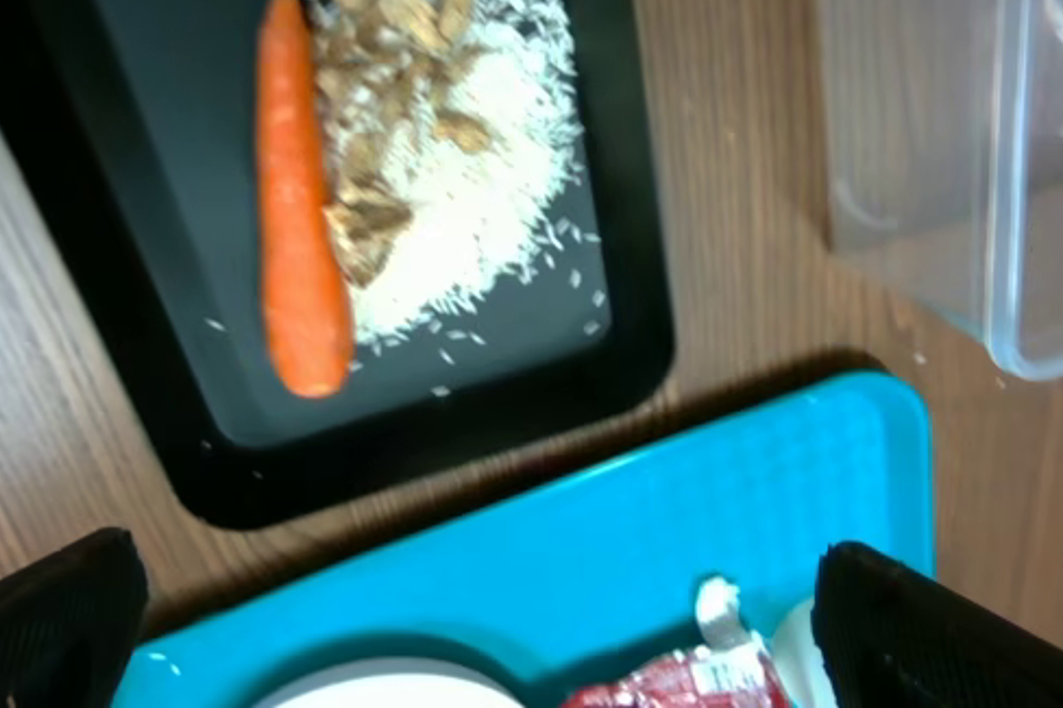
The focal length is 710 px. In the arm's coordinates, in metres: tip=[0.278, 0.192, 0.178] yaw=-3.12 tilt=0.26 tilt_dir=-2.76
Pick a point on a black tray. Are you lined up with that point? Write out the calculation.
Black tray: pixel (103, 14)
Going straight down, the gripper lands at: (369, 254)
Offset right in the image ≈ -0.077 m
Offset up in the image ≈ 0.075 m
Image right, in the arm's axes = (cos(yaw), sin(yaw)) = (cos(-3.12), sin(-3.12)) = (-1.000, -0.022)
Image up, in the arm's axes = (-sin(yaw), cos(yaw)) = (0.022, -1.000)
Move = offset right · image right + offset up · image up = -0.077 · (-1.000, -0.022) + 0.075 · (0.022, -1.000) = (0.079, -0.073) m
Target = tip + move = (0.278, 0.192) + (0.079, -0.073) = (0.357, 0.119) m
Distance to move = √(0.079² + (-0.073)²) = 0.108 m
Lined up (within 0.02 m)? 0.108 ≥ 0.02, so no
